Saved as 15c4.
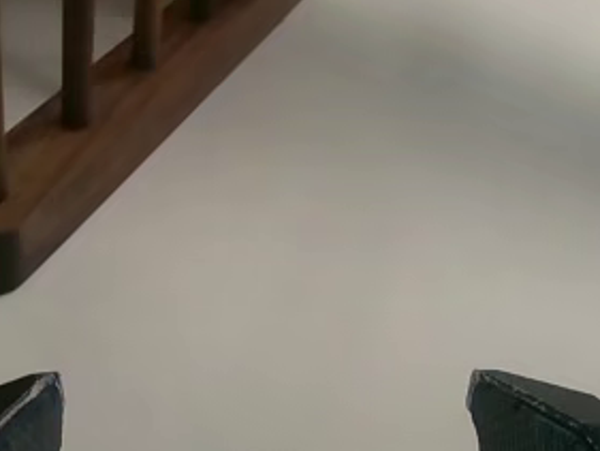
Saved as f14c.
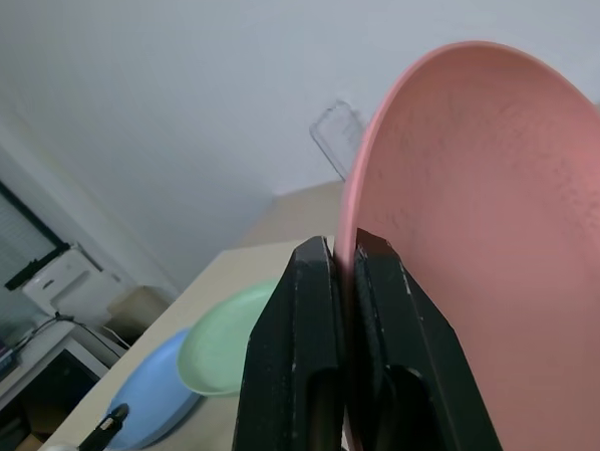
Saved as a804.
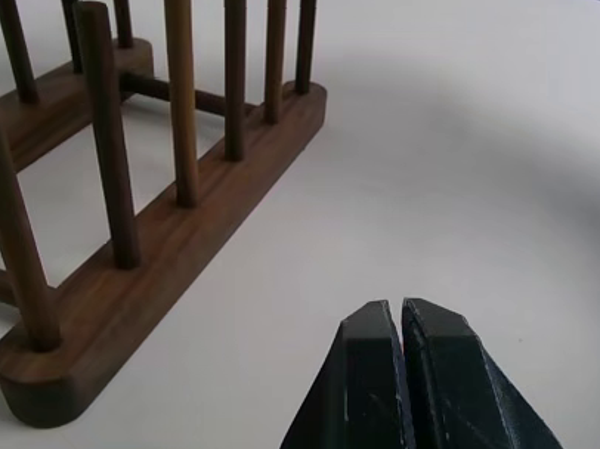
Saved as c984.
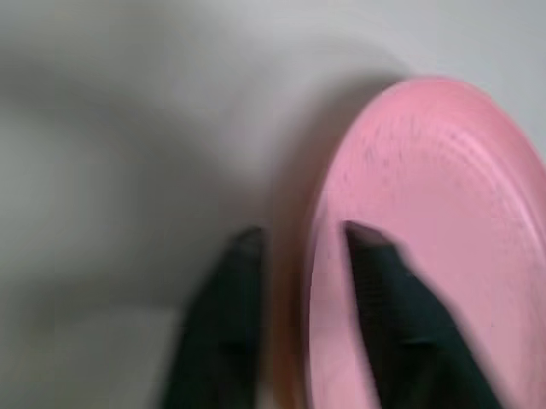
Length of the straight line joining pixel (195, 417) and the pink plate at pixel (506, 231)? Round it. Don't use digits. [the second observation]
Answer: forty-five centimetres
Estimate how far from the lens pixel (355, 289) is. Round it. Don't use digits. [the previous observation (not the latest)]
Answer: twenty-one centimetres
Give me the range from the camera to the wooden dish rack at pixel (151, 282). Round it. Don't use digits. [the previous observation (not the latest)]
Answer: nineteen centimetres
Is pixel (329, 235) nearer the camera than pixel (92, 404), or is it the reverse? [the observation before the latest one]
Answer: pixel (92, 404)
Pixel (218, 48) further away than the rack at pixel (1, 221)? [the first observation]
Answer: yes
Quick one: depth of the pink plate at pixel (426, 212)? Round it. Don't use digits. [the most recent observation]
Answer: sixteen centimetres
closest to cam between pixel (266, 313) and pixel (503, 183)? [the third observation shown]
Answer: pixel (266, 313)
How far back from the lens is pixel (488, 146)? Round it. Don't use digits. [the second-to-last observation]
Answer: thirty-one centimetres
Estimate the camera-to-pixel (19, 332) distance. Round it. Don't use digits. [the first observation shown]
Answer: eighteen centimetres
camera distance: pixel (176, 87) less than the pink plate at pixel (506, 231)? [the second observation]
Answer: no
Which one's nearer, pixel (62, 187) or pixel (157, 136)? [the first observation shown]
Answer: pixel (62, 187)
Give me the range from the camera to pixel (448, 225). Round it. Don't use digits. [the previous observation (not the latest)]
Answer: twenty-five centimetres
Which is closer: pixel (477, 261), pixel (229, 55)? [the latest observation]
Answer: pixel (229, 55)
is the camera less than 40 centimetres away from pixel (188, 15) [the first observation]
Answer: yes
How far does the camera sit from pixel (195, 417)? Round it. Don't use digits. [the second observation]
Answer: forty-seven centimetres
